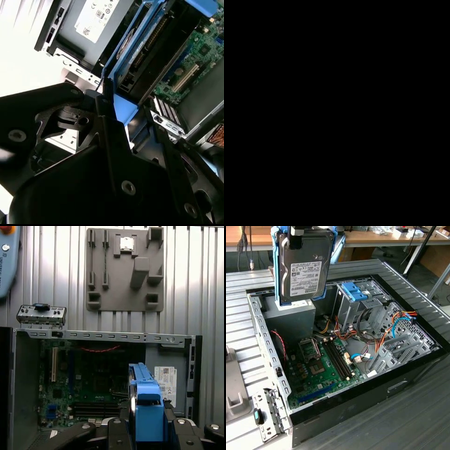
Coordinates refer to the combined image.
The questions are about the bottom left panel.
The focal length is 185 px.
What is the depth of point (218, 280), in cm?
51.3
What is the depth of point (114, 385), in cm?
47.6
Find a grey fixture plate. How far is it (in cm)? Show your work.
Pixel: (125, 270)
Endpoints: (86, 269), (163, 269)
Apparent size = 163 - 86 = 77 px
Actual size ~ 20.1 cm
Distance = focal length * actual size / apparent size = 185 * 20.1 / 77 = 48.3 cm
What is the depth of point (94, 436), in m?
0.10
